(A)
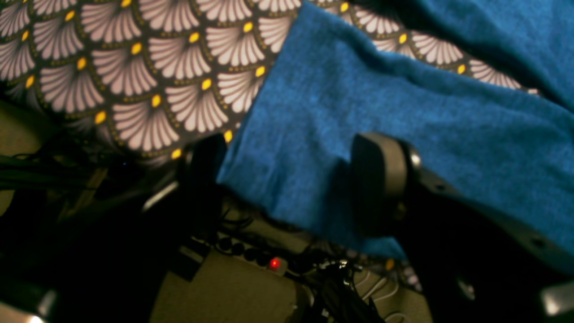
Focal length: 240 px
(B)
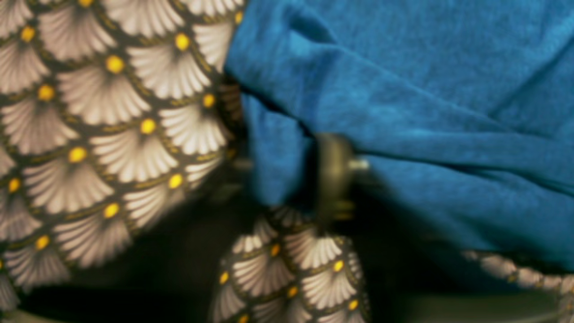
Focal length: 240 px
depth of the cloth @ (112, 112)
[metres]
About 0.103 meters.

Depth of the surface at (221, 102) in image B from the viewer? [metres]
About 0.114 meters.

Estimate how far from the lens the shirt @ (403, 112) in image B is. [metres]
About 0.114 meters.

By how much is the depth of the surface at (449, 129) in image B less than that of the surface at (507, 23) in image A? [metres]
0.029 meters.

